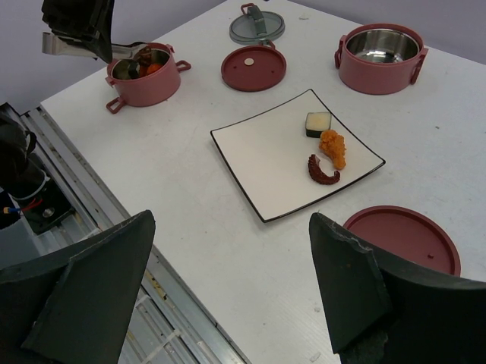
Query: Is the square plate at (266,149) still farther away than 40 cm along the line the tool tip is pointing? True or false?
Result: False
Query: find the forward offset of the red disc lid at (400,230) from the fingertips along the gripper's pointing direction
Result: About 13.0 cm
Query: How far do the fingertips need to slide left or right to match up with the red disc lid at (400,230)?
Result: Right: 22.3 cm
